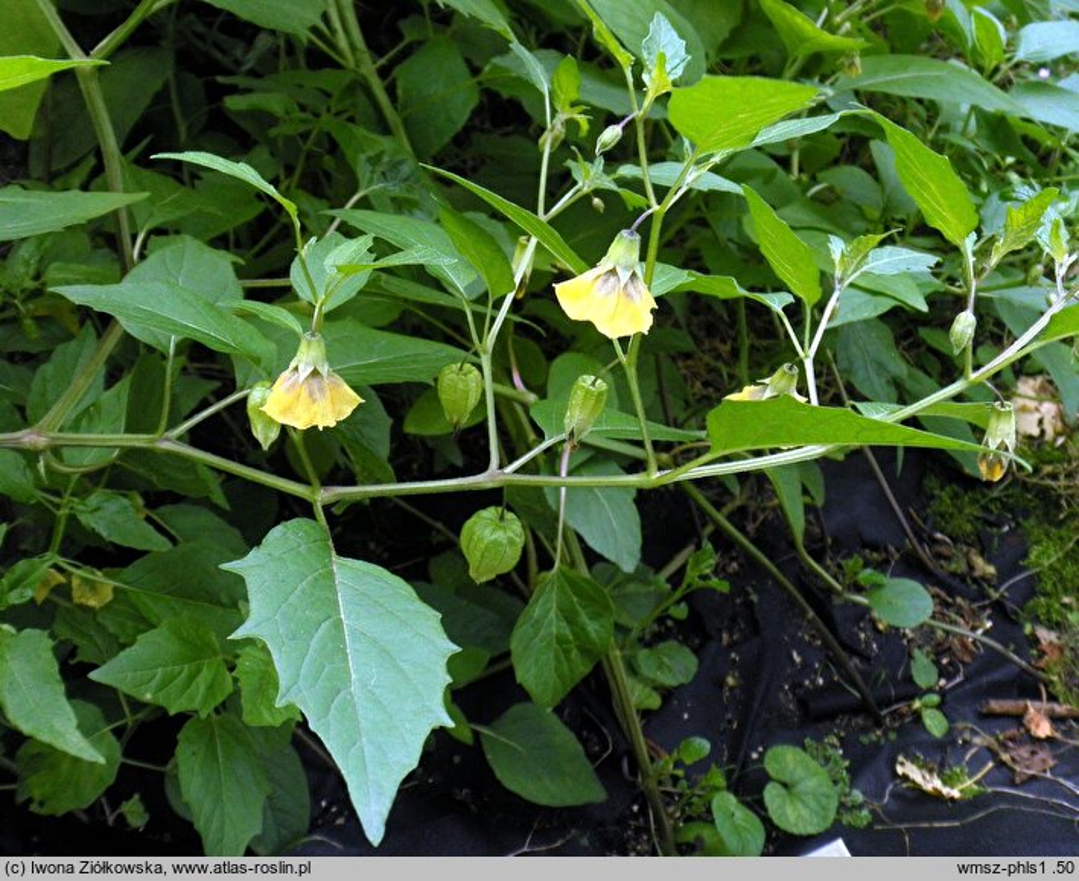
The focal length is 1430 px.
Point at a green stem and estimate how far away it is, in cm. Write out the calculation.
Location: (630, 725)
Opposite edges: (569, 533), (673, 855)
Apparent size = sqrt((673 - 569)^2 + (855 - 533)^2) = 338 px
Real size ≈ 10.4 cm
Distance from the camera = focal length * real size / apparent size = 1430 * 10.4 / 338 = 44.0 cm
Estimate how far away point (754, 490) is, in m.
0.526
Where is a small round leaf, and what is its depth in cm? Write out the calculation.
Location: (798, 791)
Opposite edges: (776, 747), (818, 833)
Apparent size = sqrt((818 - 776)^2 + (833 - 747)^2) = 96 px
Real size ≈ 3.0 cm
Distance from the camera = focal length * real size / apparent size = 1430 * 3.0 / 96 = 44.7 cm
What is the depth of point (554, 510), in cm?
38.0
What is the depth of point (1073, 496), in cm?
56.1
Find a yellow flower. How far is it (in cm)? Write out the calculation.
Location: (611, 291)
Opposite edges: (595, 327), (639, 236)
Apparent size = sqrt((639 - 595)^2 + (327 - 236)^2) = 101 px
Real size ≈ 2.0 cm
Distance from the camera = focal length * real size / apparent size = 1430 * 2.0 / 101 = 28.3 cm
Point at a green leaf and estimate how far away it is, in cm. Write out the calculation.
Location: (349, 659)
Opposite edges: (285, 522), (404, 775)
Apparent size = sqrt((404 - 285)^2 + (775 - 522)^2) = 280 px
Real size ≈ 5.4 cm
Distance from the camera = focal length * real size / apparent size = 1430 * 5.4 / 280 = 27.6 cm
